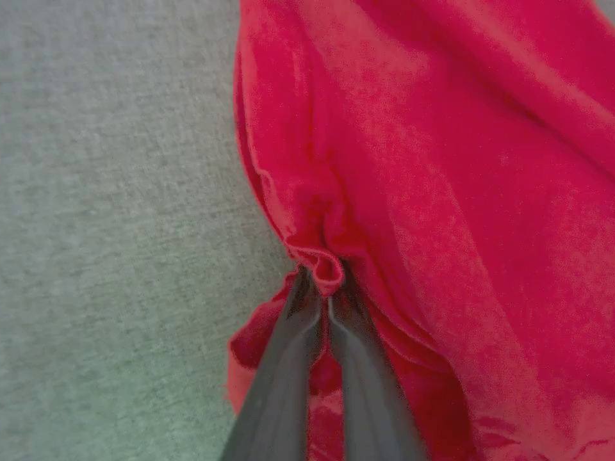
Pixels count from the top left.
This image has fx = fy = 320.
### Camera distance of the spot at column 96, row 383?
~90mm

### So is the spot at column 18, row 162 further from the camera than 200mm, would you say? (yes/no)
No

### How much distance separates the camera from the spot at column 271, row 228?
~95mm

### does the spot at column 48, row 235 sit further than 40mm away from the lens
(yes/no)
Yes

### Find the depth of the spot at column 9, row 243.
~88mm

